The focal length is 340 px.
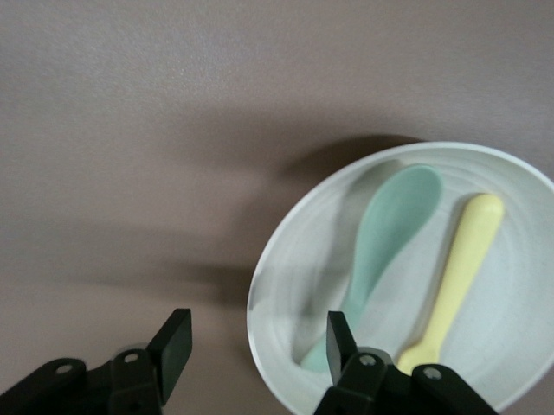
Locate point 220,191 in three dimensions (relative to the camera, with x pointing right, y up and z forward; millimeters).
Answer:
(-34, 11, 190)

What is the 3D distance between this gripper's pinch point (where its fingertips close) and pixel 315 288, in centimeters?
6.0

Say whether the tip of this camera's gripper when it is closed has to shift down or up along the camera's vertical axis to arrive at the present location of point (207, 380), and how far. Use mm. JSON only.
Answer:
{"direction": "down", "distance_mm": 53}

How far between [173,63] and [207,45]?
1.9cm

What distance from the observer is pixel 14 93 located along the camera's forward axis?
16.8 cm

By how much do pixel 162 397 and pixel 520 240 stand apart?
8.63 inches

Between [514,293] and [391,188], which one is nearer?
[391,188]

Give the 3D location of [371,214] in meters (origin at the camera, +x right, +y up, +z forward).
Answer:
(0.051, -0.002, 0.184)

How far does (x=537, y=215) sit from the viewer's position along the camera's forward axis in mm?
201

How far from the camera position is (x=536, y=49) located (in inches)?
7.10

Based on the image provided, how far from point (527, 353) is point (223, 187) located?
0.228 m

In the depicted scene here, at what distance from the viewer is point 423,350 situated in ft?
0.730

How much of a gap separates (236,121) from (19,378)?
0.710ft

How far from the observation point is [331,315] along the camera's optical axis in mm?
151

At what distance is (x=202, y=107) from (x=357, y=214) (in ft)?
0.350

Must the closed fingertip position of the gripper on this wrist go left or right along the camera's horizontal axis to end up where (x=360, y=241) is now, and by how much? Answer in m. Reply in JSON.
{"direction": "right", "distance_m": 0.056}

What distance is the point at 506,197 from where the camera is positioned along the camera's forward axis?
0.651ft

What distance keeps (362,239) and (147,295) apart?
0.133 meters

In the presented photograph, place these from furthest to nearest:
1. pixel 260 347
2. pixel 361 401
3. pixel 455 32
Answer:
pixel 260 347, pixel 455 32, pixel 361 401

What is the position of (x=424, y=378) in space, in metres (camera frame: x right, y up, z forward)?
(0.044, -0.051, 0.102)

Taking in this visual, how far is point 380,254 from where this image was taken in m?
0.191

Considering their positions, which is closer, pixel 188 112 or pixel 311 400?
pixel 188 112

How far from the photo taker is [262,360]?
20.5 cm

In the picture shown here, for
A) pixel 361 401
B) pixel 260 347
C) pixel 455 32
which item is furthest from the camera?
pixel 260 347

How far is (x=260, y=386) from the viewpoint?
0.764 feet

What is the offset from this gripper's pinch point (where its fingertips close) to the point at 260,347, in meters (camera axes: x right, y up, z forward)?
(-0.001, -0.021, 0.040)
